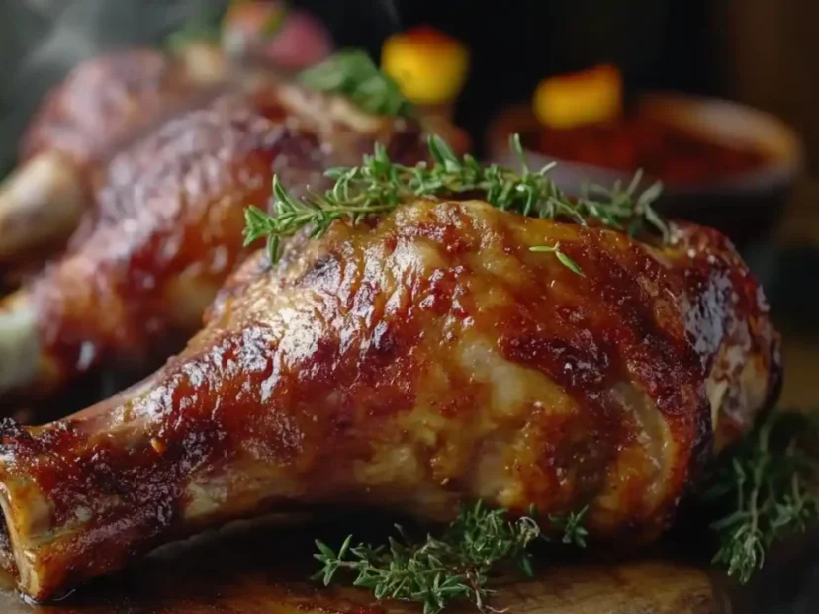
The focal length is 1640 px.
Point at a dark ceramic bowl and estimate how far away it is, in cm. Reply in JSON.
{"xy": [704, 200], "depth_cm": 54.9}
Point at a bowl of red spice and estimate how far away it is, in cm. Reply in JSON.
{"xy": [666, 149], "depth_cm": 59.8}
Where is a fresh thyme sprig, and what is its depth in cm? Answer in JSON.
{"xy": [449, 180], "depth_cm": 37.8}
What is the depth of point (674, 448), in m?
0.352
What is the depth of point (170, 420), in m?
0.352
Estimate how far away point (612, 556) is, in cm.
36.6
